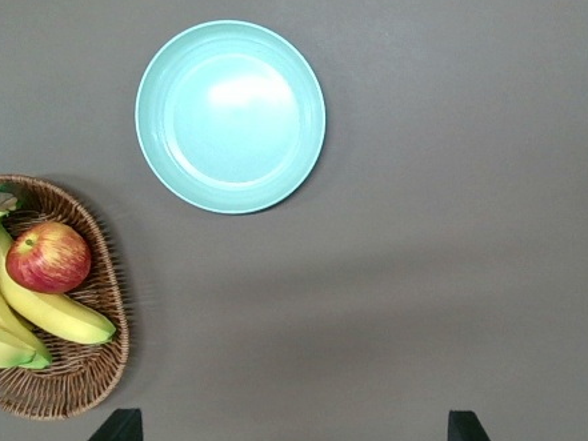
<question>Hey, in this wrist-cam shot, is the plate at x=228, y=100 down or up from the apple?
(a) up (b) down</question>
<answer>(a)</answer>
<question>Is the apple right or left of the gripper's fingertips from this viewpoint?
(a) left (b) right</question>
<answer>(a)</answer>
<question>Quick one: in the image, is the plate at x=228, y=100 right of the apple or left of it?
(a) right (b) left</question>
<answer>(a)</answer>
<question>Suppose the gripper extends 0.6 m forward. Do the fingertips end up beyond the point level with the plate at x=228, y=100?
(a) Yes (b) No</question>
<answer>(a)</answer>
